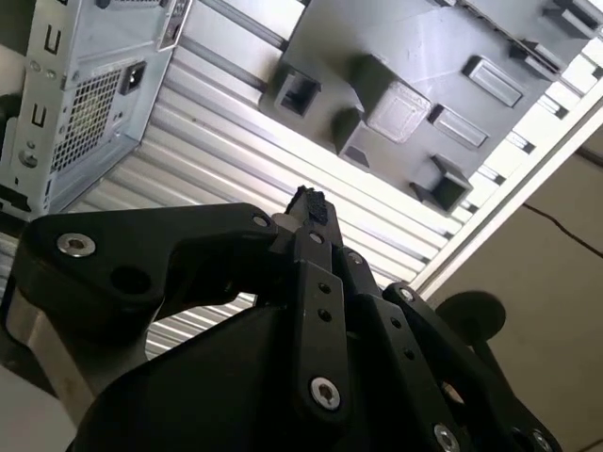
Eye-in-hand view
**Which is the more faraway one, point (420, 301) or point (468, 313)?**
point (468, 313)

**Distance from point (24, 308) to point (95, 300) in cm? Digits only.**
1.9

**I'd like the distance from the camera to point (301, 88). [cm] Digits only.**
31.7

**distance from camera to point (95, 300) in cm? Digits only.**
6.2

**For point (24, 308) and point (542, 405), whose distance to the camera is larger?**
point (542, 405)

